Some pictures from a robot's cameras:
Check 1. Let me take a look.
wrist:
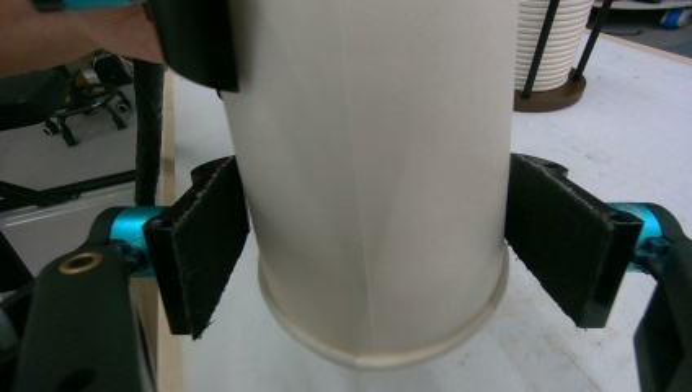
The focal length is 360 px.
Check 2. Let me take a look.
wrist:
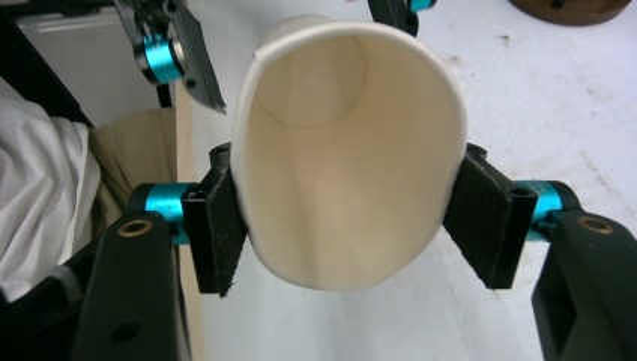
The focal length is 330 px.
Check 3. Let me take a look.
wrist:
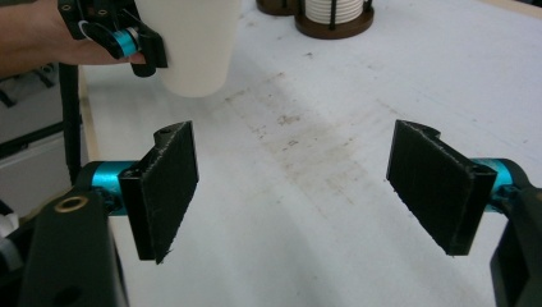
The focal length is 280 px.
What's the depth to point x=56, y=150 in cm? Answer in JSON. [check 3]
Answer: {"result_cm": 114.2}
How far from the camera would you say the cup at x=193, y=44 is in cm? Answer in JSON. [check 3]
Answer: {"result_cm": 17.9}
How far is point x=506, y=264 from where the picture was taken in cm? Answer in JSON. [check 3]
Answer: {"result_cm": 6.5}
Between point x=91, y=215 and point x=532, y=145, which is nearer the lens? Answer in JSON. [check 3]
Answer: {"result": "point x=91, y=215"}
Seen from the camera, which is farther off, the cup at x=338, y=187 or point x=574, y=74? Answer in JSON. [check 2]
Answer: {"result": "point x=574, y=74"}
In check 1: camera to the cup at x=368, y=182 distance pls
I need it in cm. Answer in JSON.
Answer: {"result_cm": 6.8}
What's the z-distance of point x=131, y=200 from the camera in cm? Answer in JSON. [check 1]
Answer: {"result_cm": 117.3}
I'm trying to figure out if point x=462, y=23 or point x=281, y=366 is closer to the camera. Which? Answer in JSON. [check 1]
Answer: {"result": "point x=462, y=23"}
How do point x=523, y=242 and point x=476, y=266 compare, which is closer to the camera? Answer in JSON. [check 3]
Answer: {"result": "point x=523, y=242"}
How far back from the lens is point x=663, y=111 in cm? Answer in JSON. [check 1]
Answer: {"result_cm": 29.8}
